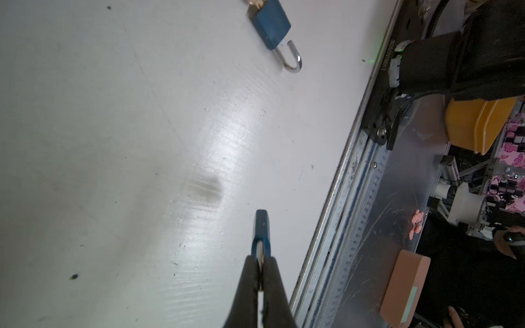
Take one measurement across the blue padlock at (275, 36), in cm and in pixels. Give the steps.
Actual span ≈ 2.2 cm
Edge pixels: (264, 42), (289, 29)
Span in pixels = √((289 - 264)² + (42 - 29)²) = 28 px
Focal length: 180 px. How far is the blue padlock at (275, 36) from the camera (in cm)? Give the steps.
Depth = focal length × actual span / span in pixels = 180 × 2.2 / 28 = 14.1 cm
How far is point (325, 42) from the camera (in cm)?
18.4
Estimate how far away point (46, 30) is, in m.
0.08
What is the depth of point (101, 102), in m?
0.10
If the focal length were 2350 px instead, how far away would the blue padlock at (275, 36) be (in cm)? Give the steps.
Depth = focal length × actual span / span in pixels = 2350 × 2.2 / 28 = 184.6 cm
